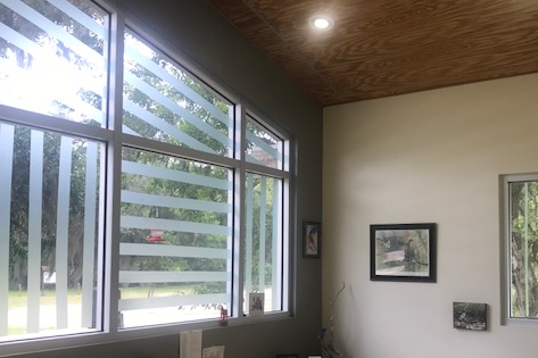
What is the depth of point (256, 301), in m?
4.06
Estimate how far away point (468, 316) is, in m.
3.95
